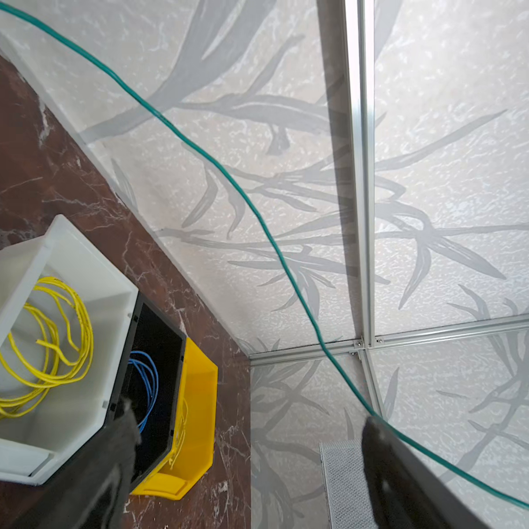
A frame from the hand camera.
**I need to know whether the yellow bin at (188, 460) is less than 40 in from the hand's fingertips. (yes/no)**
Yes

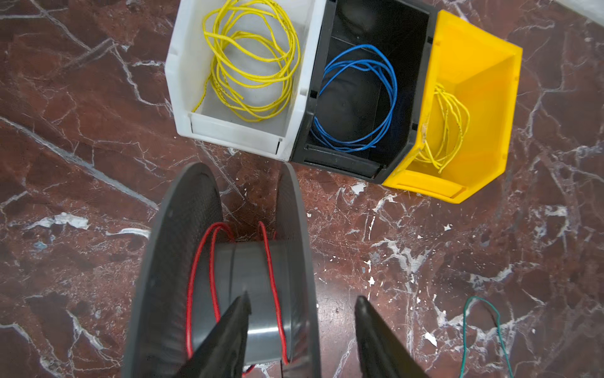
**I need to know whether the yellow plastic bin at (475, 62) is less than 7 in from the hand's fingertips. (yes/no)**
No

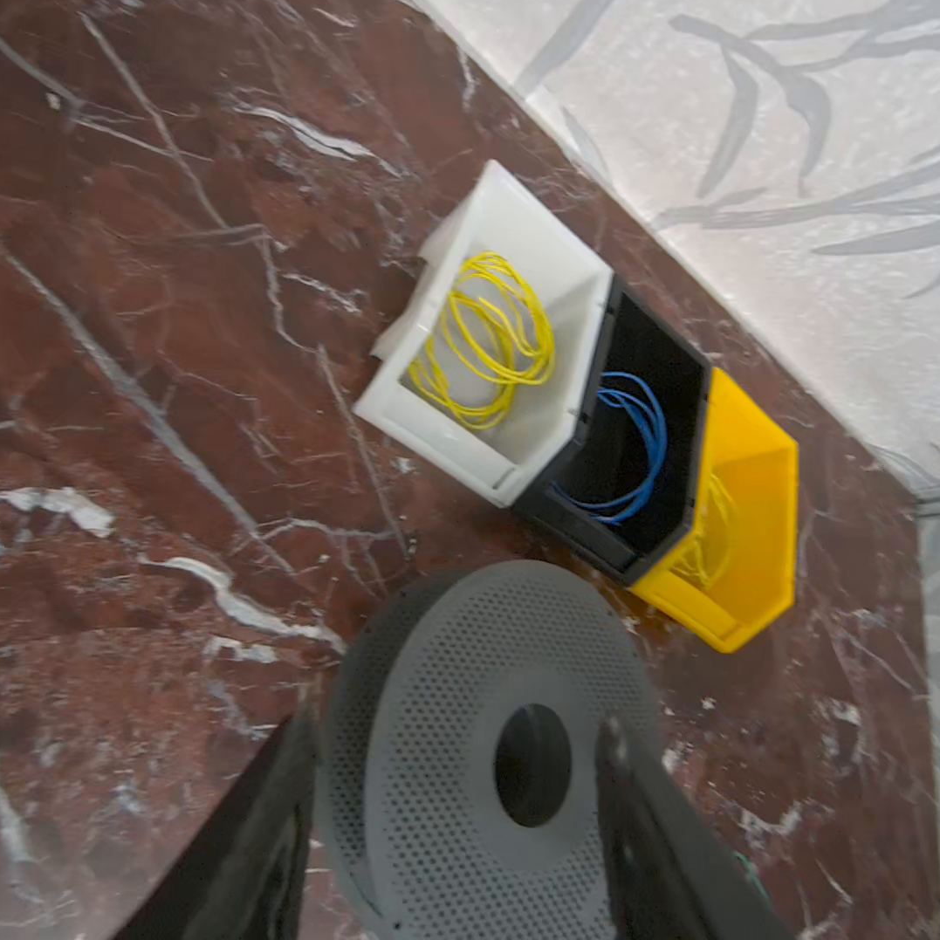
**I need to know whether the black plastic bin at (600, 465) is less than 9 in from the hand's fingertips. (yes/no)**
No

